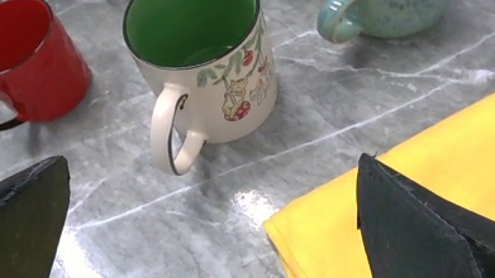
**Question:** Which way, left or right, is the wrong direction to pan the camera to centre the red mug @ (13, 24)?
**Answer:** right

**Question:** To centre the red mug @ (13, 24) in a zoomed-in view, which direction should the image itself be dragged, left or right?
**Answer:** right

